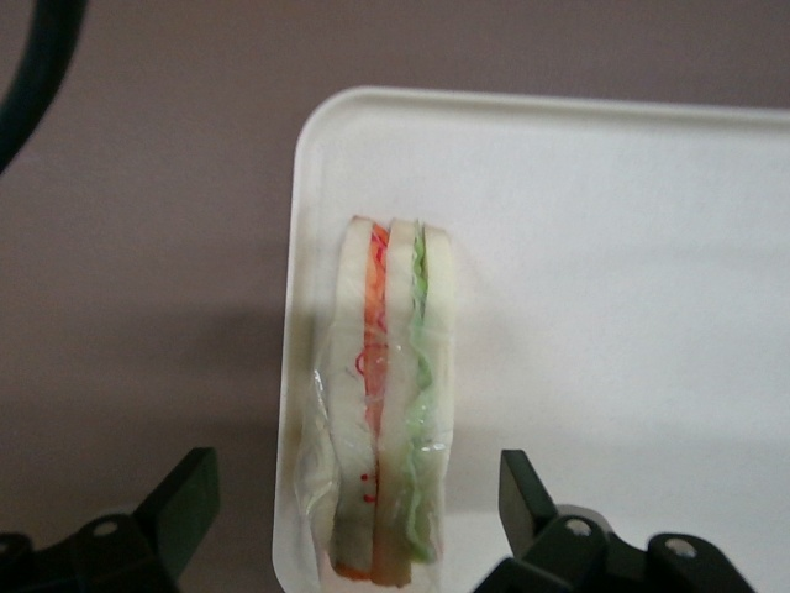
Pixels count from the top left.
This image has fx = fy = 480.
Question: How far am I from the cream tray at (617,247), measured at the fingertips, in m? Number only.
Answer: 0.151

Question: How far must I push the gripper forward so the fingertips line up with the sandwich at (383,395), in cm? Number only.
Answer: 2.6

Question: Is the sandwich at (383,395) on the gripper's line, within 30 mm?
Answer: yes

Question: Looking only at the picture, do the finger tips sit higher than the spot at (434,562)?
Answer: yes

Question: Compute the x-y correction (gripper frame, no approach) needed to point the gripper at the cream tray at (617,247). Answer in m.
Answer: right: 0.115, then up: 0.067

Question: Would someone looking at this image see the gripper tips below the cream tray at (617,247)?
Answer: yes

